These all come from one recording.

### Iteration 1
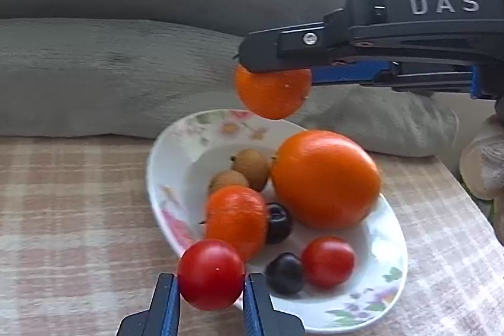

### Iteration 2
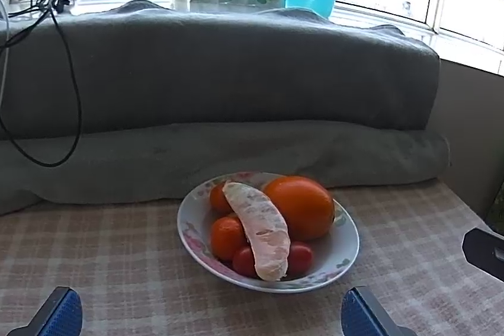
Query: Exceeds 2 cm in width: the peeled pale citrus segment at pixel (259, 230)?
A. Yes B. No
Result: A.
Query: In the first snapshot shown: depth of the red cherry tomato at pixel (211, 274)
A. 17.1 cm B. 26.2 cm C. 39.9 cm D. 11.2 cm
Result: D.
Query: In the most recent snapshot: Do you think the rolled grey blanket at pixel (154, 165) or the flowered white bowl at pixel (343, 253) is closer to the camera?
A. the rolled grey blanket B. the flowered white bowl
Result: B.
